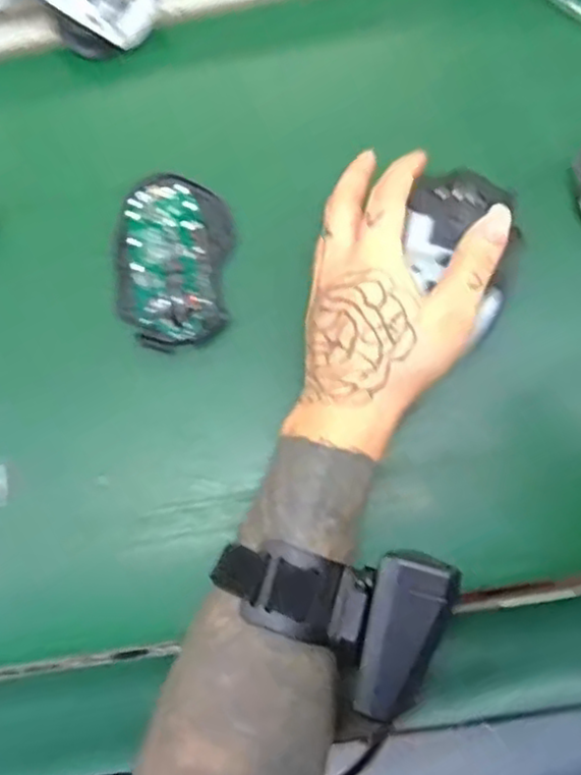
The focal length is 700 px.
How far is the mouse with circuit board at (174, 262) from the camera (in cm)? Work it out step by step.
Edge pixels: (169, 174), (169, 352)
Actual size ~ 10.9 cm
Apparent size = 352 - 174 = 178 px
Distance = focal length * actual size / apparent size = 700 * 10.9 / 178 = 42.9 cm
